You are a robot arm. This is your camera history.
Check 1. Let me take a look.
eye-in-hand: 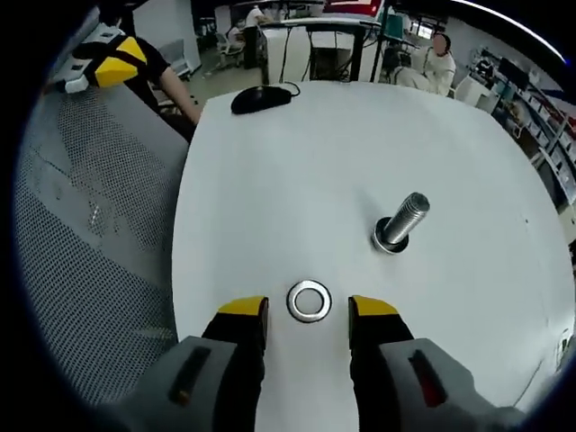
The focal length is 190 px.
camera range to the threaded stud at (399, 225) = 5.2 inches
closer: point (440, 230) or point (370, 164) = point (440, 230)
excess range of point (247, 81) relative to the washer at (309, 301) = 86.3 inches
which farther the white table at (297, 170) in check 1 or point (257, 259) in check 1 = the white table at (297, 170) in check 1
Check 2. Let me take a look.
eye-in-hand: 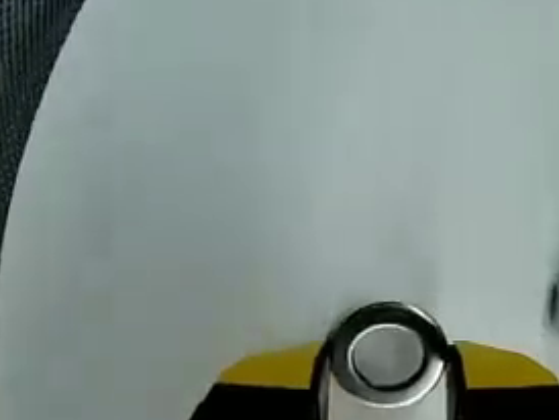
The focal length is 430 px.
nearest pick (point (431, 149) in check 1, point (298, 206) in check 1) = point (298, 206) in check 1
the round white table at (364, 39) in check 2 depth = 5.8 inches
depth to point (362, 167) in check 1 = 8.7 inches
